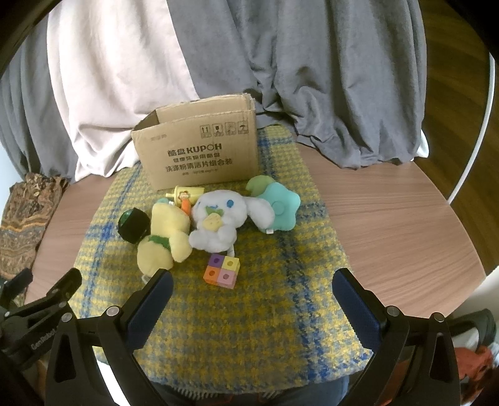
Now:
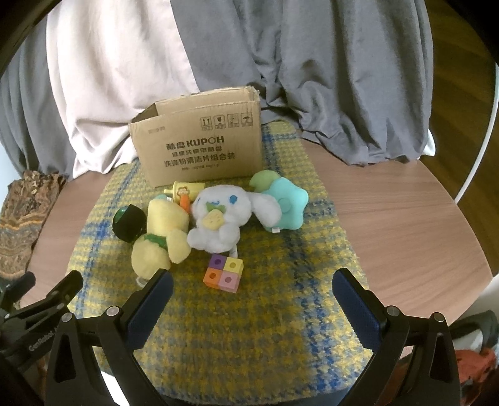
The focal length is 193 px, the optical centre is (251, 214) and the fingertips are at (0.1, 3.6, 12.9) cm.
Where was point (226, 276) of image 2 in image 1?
[224, 273]
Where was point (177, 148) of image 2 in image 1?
[178, 154]
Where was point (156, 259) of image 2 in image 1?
[160, 258]
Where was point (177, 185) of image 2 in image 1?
[178, 190]
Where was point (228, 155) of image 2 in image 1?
[226, 161]
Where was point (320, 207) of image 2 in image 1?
[312, 209]
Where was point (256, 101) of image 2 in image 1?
[252, 111]
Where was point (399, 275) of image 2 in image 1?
[389, 272]
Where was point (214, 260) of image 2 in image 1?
[213, 259]
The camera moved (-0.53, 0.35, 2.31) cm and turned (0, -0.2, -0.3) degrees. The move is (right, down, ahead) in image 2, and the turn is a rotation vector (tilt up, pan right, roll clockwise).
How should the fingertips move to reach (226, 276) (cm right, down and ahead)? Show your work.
Match in image 1: (224, 273)
Lens distortion: small
Without the rotation = (224, 273) rotated by (0, 0.2, 0.3) degrees = (224, 273)
Shift in y = 273 − 276 = -3 px, too small to triangulate
Depth ≈ 22.2 cm
Right of the camera ≈ -3.0 cm
Down from the camera ≈ 7.4 cm
From the fingertips = (right, down, depth) − fingertips = (-3.0, 7.4, 22.2) − (0.1, 3.6, 12.9) = (-3.1, 3.8, 9.3) cm
Between the fingers? no
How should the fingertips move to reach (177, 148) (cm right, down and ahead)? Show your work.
Match in image 1: (178, 154)
Lens distortion: small
Without the rotation = (178, 154) rotated by (0, 0.2, 0.3) degrees = (179, 154)
Shift in y = 154 − 148 = 6 px, too small to triangulate
Depth ≈ 30.8 cm
Right of the camera ≈ -13.0 cm
Down from the camera ≈ -11.6 cm
From the fingertips = (right, down, depth) − fingertips = (-13.0, -11.6, 30.8) − (0.1, 3.6, 12.9) = (-13.1, -15.2, 17.9) cm
Between the fingers? no
